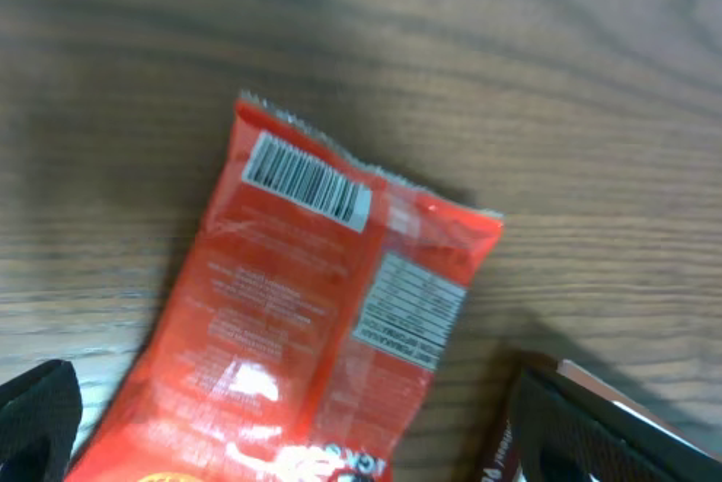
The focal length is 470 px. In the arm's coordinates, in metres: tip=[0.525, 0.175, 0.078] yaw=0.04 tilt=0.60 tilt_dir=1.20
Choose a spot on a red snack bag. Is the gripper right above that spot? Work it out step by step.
Red snack bag: at (277, 385)
Where the gripper would land: (244, 344)
Offset right in the image ≈ 0.010 m
Offset up in the image ≈ -0.013 m
Image right, in the arm's axes = (cos(yaw), sin(yaw)) = (cos(0.04), sin(0.04)) = (0.999, 0.040)
Image up, in the arm's axes = (-sin(yaw), cos(yaw)) = (-0.040, 0.999)
Move = offset right × image right + offset up × image up = 0.010 × (0.999, 0.040) + (-0.013) × (-0.040, 0.999) = (0.011, -0.013) m
Target = tip + move = (0.525, 0.175) + (0.011, -0.013) = (0.536, 0.162) m
Length of the move = √(0.011² + (-0.013)²) = 0.017 m
Lined up (within 0.02 m)? 0.017 < 0.02, so yes
